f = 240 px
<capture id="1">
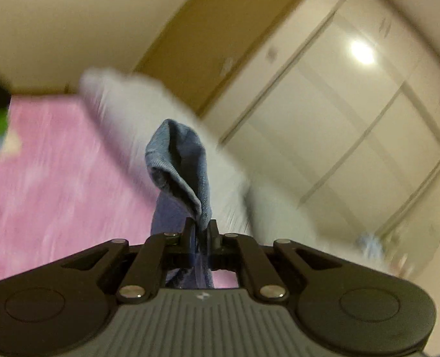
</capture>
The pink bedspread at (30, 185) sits 0.44 m from the camera.
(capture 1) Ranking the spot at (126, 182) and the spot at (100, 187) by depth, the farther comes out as the spot at (126, 182).
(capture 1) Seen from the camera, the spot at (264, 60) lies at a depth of 1.74 m.
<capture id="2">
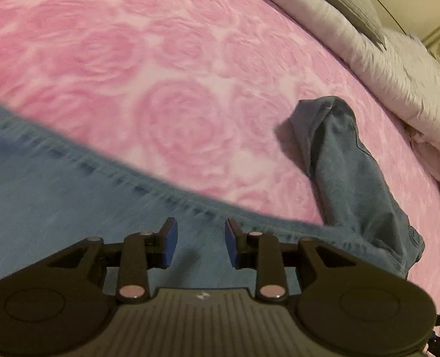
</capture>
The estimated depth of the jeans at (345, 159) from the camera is 0.32 m.
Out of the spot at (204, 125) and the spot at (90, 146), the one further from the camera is the spot at (204, 125).
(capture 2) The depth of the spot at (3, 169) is 0.14 m.
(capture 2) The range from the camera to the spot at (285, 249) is 0.10 m.
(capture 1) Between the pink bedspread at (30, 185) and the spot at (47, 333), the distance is 0.58 m.
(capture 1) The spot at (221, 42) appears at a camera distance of 1.72 m.
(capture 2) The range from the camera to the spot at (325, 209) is 0.31 m.
